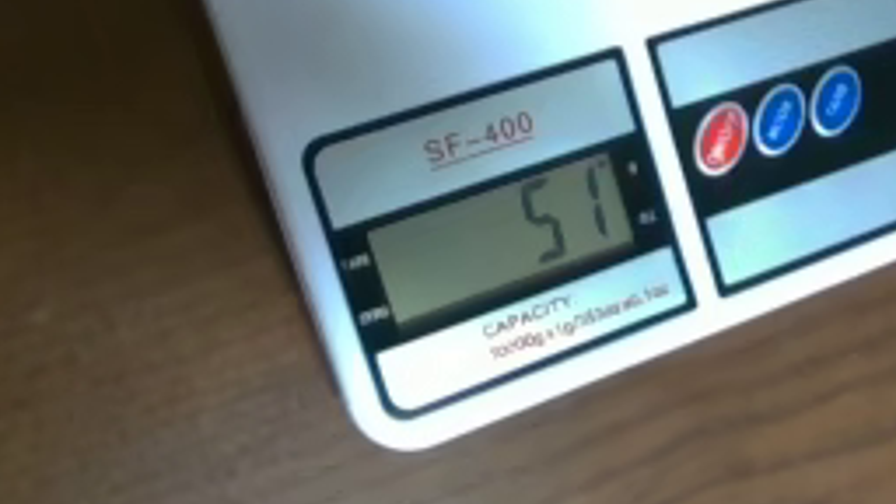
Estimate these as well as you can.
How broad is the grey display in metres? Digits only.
0.018
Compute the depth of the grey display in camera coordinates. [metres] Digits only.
0.222
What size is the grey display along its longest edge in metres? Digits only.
0.050
